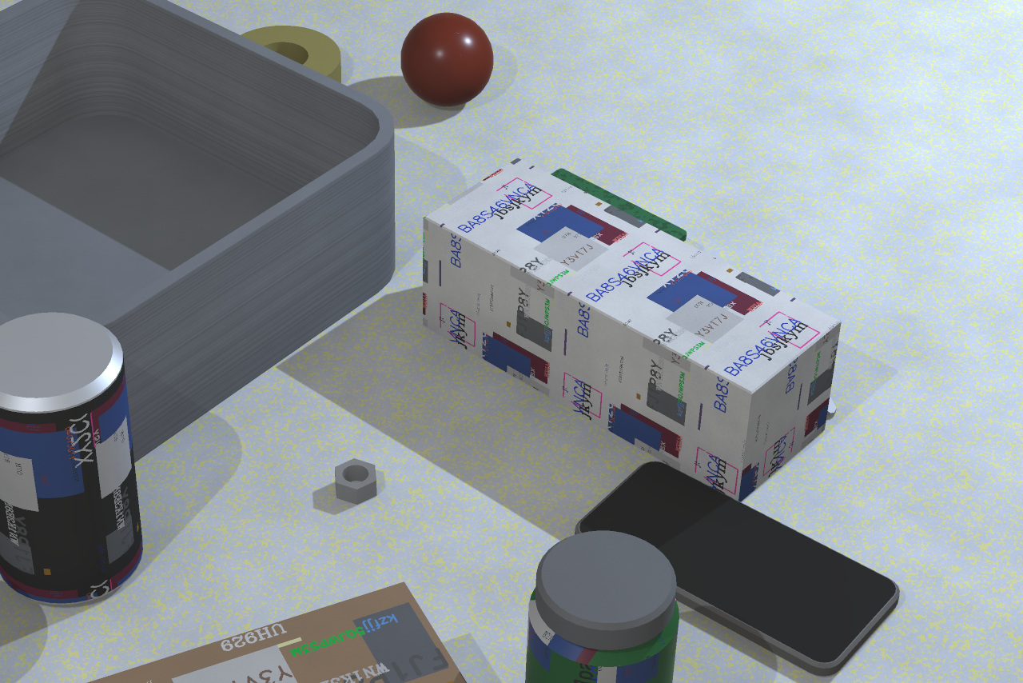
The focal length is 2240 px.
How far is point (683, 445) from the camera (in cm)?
107.8
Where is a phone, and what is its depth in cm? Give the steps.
Position in the image: (750, 568)
Edge pixels: (603, 499), (869, 635)
Size in pixels = sqrt((869 - 603)**2 + (635 - 499)**2) = 299 px
True size ~ 14.3 cm
Distance from the camera = focal length * true size / size in pixels = 2240 * 14.3 / 299 = 107.1 cm
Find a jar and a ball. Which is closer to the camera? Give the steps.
Jar: pixel (603, 613), depth ~ 87.4 cm
Ball: pixel (447, 59), depth ~ 129.9 cm
Comparison: 87.4 < 129.9
Closer: jar
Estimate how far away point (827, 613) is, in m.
1.006
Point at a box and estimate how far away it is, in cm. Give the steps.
Position in the image: (629, 326)
Edge pixels: (423, 224), (824, 428)
Size in pixels = sqrt((824 - 423)**2 + (428 - 224)**2) = 450 px
True size ~ 22.5 cm
Distance from the camera = focal length * true size / size in pixels = 2240 * 22.5 / 450 = 112.0 cm
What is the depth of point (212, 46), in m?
1.231
